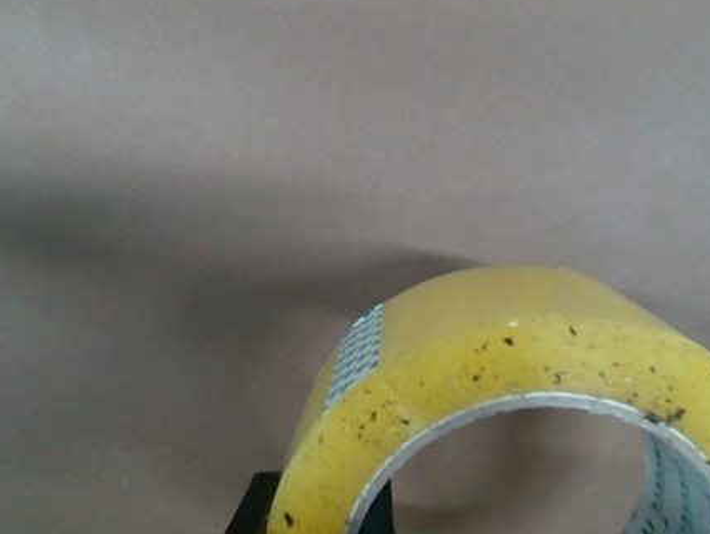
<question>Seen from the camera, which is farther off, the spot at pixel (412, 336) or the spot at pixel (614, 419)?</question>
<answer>The spot at pixel (614, 419)</answer>
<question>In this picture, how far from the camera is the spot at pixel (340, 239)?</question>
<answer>0.232 meters</answer>
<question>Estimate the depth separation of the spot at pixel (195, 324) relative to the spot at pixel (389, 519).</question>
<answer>0.107 meters</answer>
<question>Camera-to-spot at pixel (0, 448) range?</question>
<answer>0.264 meters</answer>
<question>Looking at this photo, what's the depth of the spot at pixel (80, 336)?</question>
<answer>0.253 meters</answer>
